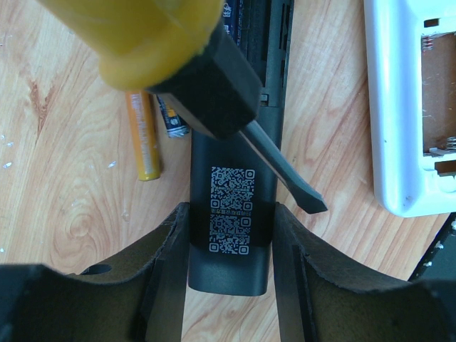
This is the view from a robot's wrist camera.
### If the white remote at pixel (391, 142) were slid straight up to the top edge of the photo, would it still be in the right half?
Yes

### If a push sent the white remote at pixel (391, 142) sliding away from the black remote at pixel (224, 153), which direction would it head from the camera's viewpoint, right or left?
Right

